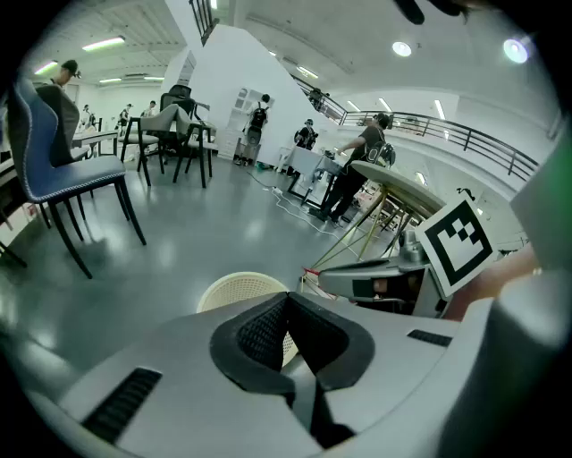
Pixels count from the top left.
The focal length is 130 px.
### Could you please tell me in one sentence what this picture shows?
It is a wide-angle view from a gripper in a large, bright indoor space, with chairs, tables and several people in the background.

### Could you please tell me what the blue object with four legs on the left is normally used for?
It is a chair, which is normally used for sitting on.

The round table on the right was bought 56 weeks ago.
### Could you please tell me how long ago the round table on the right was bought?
The round table was bought 56 weeks ago.

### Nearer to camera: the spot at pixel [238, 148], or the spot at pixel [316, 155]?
The spot at pixel [316, 155].

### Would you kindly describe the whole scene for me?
A gripper with dark, textured jaws is in the foreground, above a smooth grey-green floor with a pale, round, basket-like container on it. Chairs stand on the left, and a square black-and-white marker is on the right. Farther back, people stand near tables in a white-walled room with a railed upper level.

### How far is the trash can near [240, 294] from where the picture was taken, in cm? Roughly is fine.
42 centimeters.

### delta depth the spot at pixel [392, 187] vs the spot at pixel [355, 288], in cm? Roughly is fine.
15 centimeters.

